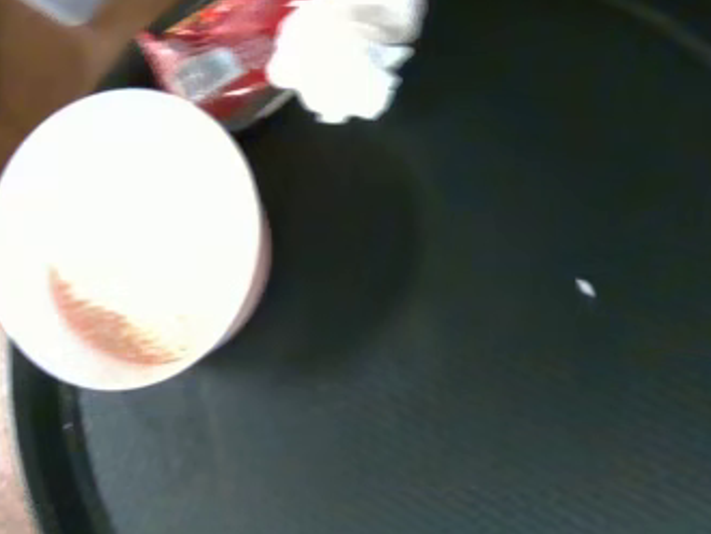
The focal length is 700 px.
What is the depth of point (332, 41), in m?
0.276
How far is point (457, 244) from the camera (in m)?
0.290
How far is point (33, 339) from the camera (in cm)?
29.8
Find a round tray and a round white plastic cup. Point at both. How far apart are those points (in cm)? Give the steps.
Round tray: at (580, 362), depth ≈ 27.5 cm
Round white plastic cup: at (130, 158), depth ≈ 29.8 cm
Gap in the image plane ≈ 20.3 cm
Depth gap = 29.8 - 27.5 = 2.3 cm
Distance = √(gap in the image plane² + depth gap²) = √(20.3² + 2.3²) = 20.4 cm
